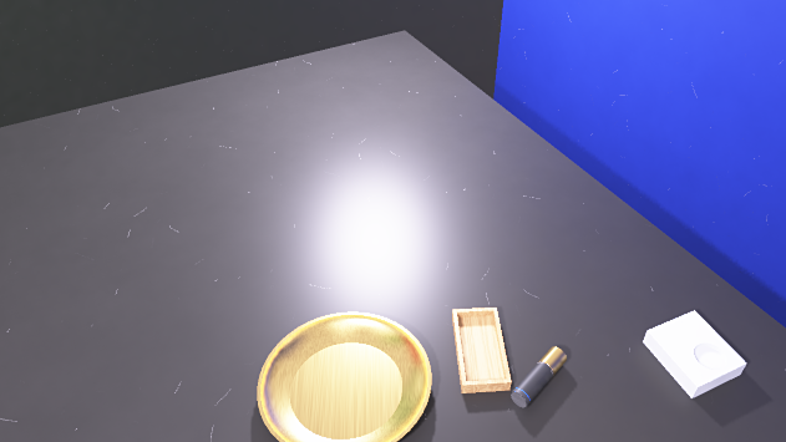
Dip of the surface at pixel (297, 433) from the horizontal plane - 24°
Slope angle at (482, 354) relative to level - 0°
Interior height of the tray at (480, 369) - 0.9 cm
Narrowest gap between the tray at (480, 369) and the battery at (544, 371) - 0.5 cm
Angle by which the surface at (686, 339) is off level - 0°
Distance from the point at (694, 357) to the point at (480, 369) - 20.0 cm
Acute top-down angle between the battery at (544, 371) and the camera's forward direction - 45°
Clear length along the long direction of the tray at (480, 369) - 7.9 cm
